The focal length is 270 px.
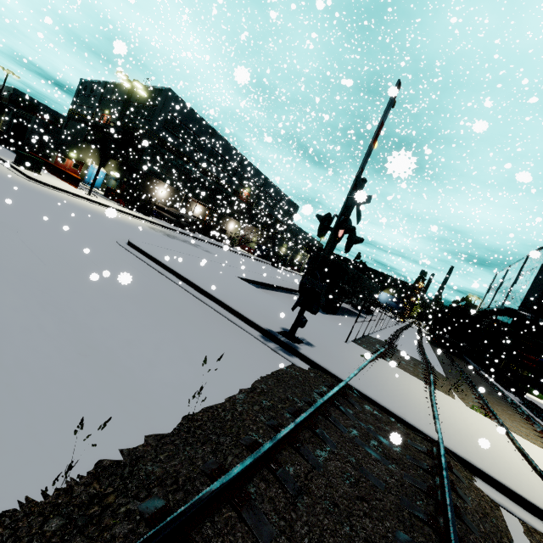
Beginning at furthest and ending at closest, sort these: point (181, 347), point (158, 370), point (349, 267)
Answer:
point (349, 267) → point (181, 347) → point (158, 370)

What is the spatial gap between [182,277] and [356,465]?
7.88 metres

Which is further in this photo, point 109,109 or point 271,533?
point 109,109

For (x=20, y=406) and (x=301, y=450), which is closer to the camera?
(x=20, y=406)

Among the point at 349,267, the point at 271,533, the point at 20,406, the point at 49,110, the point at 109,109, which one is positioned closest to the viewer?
the point at 271,533

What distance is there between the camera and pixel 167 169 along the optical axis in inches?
1458

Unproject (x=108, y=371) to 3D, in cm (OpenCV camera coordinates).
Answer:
(-225, 137, 373)

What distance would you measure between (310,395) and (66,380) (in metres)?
4.03

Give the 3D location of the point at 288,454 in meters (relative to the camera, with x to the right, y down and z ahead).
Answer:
(0.23, 2.40, 3.56)

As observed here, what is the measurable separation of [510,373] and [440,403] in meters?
19.1

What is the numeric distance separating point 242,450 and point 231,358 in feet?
8.49

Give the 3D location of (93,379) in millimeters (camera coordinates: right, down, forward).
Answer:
(-2265, 1378, 3459)

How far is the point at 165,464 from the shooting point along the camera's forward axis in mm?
2705

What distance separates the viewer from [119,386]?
354 centimetres

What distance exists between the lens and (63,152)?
33.9m

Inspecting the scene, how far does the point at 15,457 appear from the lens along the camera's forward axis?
225 cm

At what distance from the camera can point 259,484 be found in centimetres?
292

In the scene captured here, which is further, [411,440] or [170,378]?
[411,440]

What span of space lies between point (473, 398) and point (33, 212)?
64.2ft

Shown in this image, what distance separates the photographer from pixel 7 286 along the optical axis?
4.66 m

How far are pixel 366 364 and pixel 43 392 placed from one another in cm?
808

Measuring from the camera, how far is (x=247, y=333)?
779 cm

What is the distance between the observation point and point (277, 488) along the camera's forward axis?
2.99 meters
